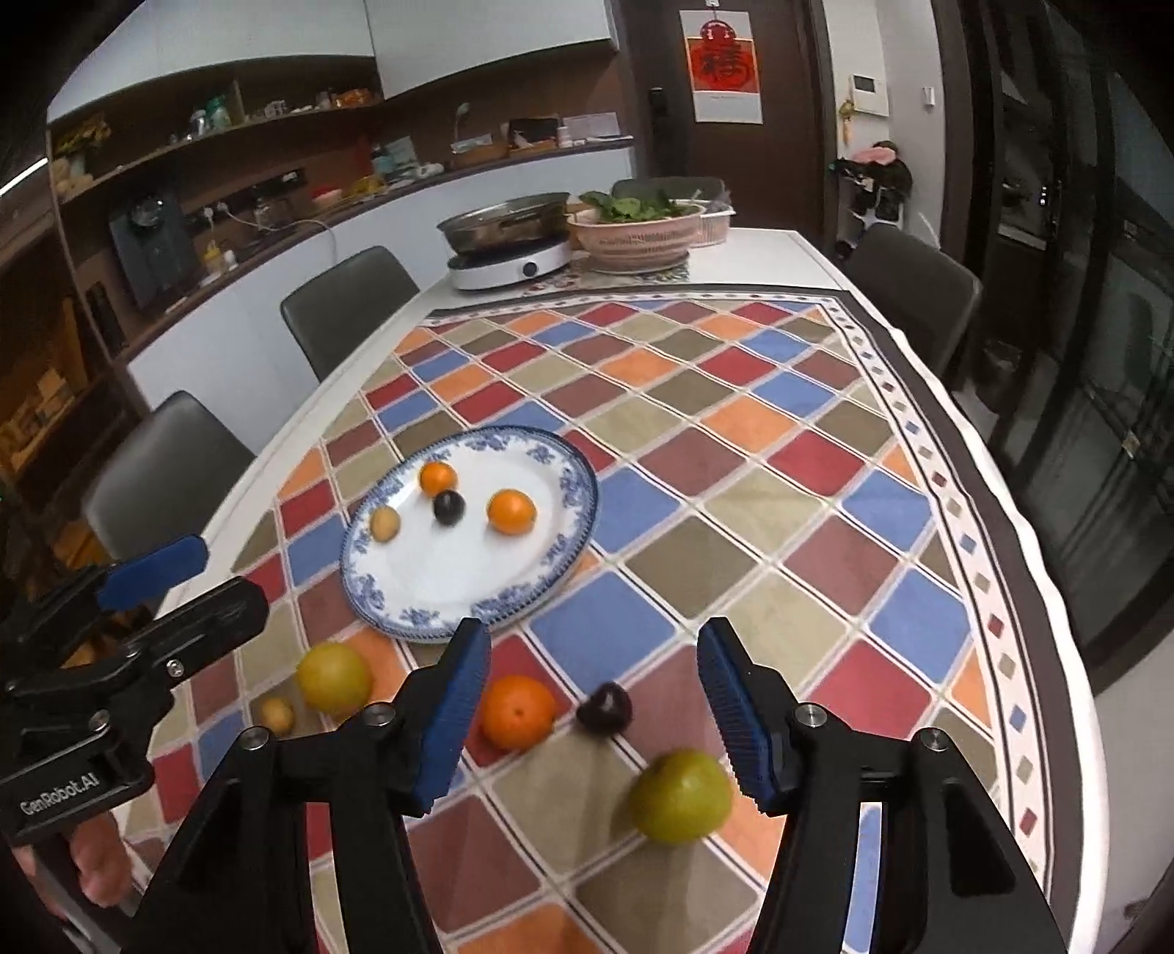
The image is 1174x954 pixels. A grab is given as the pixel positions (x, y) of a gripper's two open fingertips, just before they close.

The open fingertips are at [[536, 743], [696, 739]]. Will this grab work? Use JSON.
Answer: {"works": false, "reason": "slips"}

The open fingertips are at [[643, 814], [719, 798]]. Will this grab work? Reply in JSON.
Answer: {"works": false, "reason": "too_narrow"}

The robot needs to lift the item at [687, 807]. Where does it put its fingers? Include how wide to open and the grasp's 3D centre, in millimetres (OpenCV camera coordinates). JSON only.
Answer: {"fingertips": [[613, 782], [748, 815]], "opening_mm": 69, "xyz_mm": [41, 142, 181]}

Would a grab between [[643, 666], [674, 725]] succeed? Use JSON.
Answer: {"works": false, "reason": "misses"}

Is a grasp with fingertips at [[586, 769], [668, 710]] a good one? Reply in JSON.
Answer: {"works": false, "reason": "slips"}

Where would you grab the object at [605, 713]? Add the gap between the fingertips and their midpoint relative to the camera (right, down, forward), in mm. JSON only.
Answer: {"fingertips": [[561, 734], [651, 700]], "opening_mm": 52, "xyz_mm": [7, 115, 228]}

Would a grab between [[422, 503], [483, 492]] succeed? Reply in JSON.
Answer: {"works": false, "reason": "slips"}

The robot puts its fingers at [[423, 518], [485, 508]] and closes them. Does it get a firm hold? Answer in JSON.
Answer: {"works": true}

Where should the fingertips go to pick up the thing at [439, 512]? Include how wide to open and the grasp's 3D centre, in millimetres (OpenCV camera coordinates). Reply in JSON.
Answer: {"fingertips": [[432, 529], [474, 503]], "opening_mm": 41, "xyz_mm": [-113, 8, 353]}

